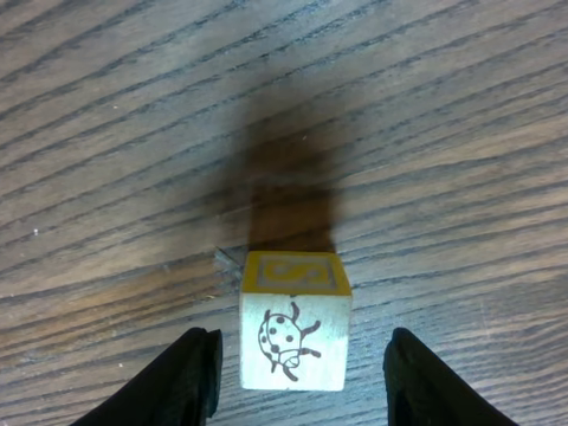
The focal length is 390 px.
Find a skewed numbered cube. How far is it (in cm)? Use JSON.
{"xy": [296, 289], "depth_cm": 10.2}
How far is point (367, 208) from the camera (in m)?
0.125
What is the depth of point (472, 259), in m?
0.131
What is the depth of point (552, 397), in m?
0.148
